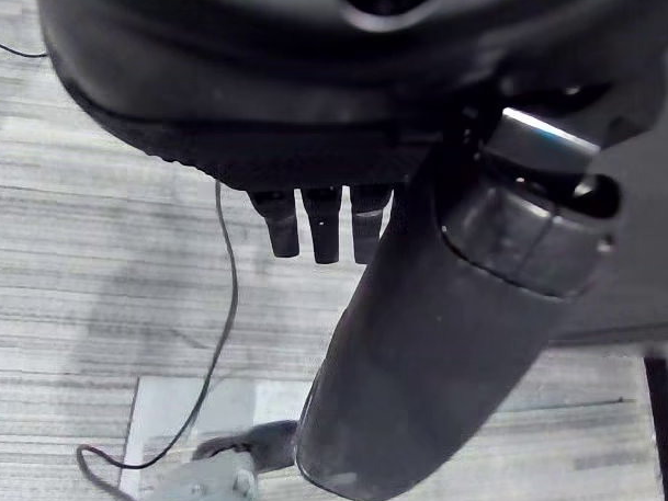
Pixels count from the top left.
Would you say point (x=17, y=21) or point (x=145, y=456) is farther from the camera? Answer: My answer is point (x=17, y=21).
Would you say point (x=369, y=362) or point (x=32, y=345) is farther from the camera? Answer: My answer is point (x=32, y=345).
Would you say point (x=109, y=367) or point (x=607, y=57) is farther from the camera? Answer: My answer is point (x=109, y=367).
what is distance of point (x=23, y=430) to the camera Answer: It's 55.0 centimeters away.
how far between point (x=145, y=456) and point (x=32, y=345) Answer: roughly 27.4 centimeters
